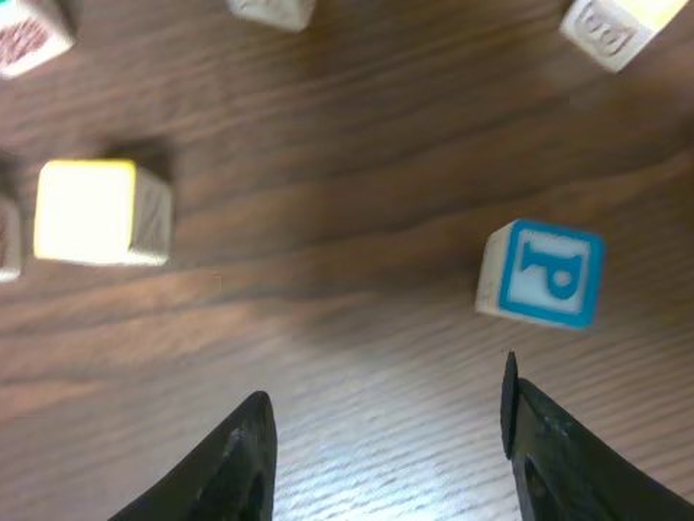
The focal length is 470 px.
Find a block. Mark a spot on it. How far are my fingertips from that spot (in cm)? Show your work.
Where the fingertips would meet: at (378, 430), depth ~ 9.5 cm
Block: at (544, 259), depth ~ 14.5 cm
Ahead = object depth - fingertip depth = 14.5 - 9.5 = 5.0 cm
Right of the fingertips ~ 5.1 cm
Down from the fingertips ~ -3.4 cm
Total distance = sqrt(ahead**2 + right**2 + down**2) = sqrt(5.0**2 + 5.1**2 + (-3.4)**2) = 7.9 cm
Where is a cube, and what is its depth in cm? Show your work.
Location: (103, 214)
Opposite edges: (104, 161), (104, 264)
Size in the image = 264 - 161 = 103 px
Actual size ~ 3.3 cm
Depth = focal length * actual size / size in the image = 470 * 3.3 / 103 = 15.1 cm
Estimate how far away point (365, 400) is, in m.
0.17
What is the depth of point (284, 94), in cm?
18.3
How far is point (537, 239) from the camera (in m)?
0.15
